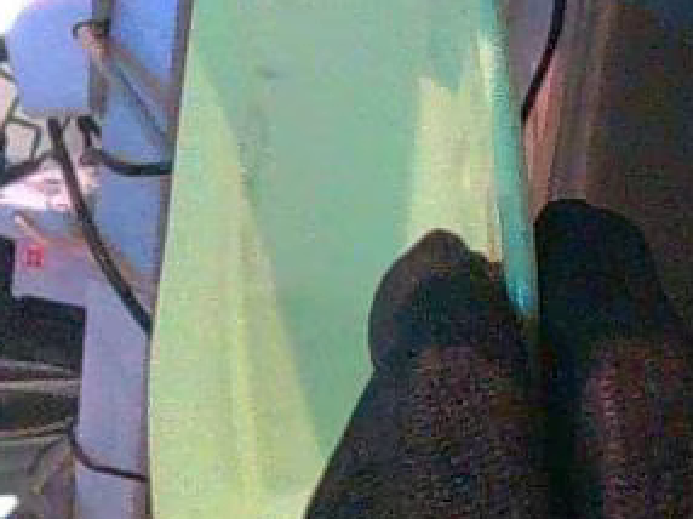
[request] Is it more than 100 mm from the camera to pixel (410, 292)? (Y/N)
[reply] N
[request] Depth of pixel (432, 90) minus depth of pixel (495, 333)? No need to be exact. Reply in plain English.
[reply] 68 mm more distance.
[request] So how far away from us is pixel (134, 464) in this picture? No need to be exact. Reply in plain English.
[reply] Estimated at 583 mm.
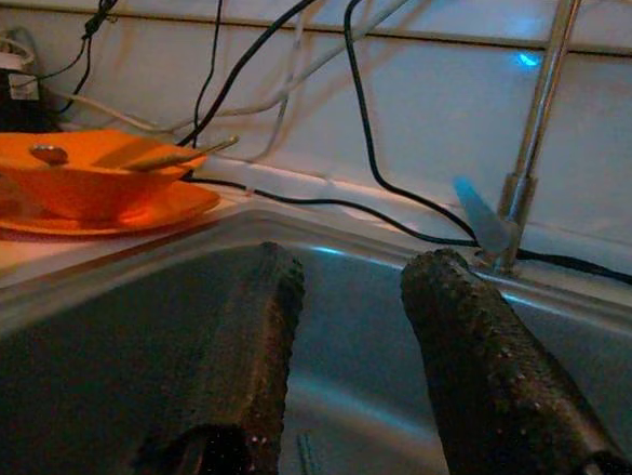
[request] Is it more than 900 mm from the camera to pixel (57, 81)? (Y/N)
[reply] N
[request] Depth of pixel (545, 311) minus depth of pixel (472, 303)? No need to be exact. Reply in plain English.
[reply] 270 mm more distance.
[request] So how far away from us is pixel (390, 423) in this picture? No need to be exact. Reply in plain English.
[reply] Estimated at 413 mm.
